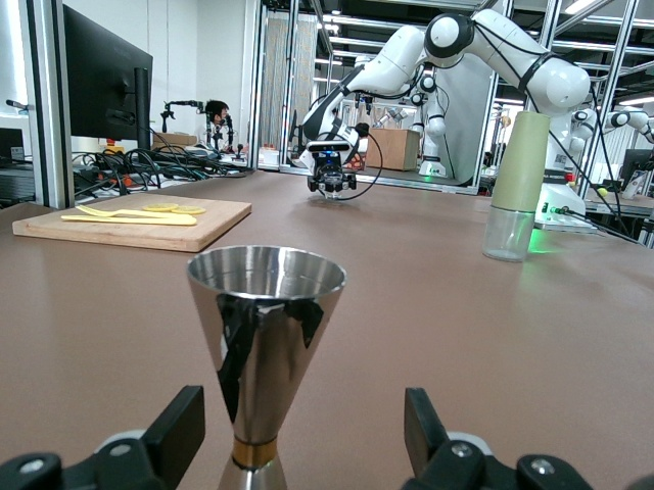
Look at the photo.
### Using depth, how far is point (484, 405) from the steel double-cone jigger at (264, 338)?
20.9 centimetres

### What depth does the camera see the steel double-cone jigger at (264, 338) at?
10.0 centimetres

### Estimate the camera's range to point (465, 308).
41.7 centimetres

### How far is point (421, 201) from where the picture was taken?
134.5 centimetres

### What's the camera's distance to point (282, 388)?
11.3 centimetres

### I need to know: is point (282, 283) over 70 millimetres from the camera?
yes

